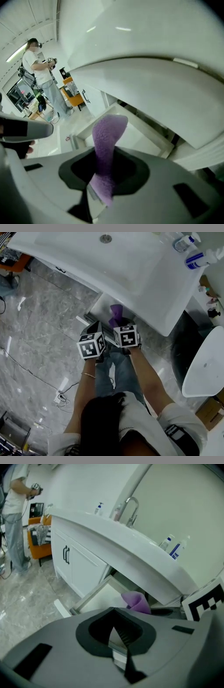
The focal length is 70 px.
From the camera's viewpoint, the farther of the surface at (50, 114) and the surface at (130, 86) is the surface at (50, 114).
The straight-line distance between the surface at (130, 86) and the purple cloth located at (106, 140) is 0.096 m.
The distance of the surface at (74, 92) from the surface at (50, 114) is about 1.390 m.
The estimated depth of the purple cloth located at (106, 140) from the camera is 0.088 m.
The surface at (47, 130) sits 0.074 m from the camera.
